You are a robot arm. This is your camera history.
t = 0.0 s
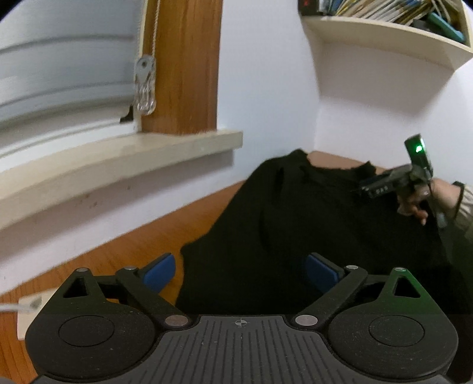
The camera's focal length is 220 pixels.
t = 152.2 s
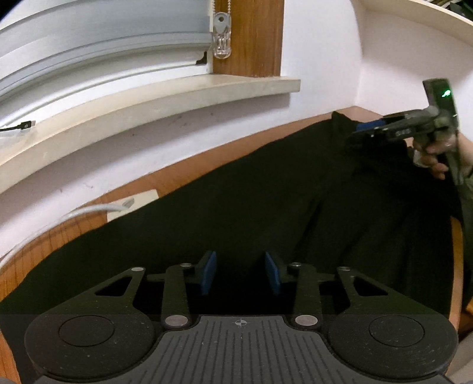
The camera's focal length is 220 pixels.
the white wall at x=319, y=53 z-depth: 441 millimetres.
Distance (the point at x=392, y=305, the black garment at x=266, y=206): 172 millimetres.
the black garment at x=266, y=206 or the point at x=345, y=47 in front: The black garment at x=266, y=206.
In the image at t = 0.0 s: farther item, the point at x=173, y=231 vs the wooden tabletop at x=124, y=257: The point at x=173, y=231.
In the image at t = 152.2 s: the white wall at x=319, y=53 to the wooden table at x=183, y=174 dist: 467 millimetres.
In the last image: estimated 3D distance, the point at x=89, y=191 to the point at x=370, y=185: 367 millimetres.
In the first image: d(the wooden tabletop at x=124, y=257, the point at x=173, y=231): 75 millimetres.
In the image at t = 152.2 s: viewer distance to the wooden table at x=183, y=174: 296 millimetres.
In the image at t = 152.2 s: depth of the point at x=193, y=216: 214 millimetres.
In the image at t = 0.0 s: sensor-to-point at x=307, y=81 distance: 598 millimetres.
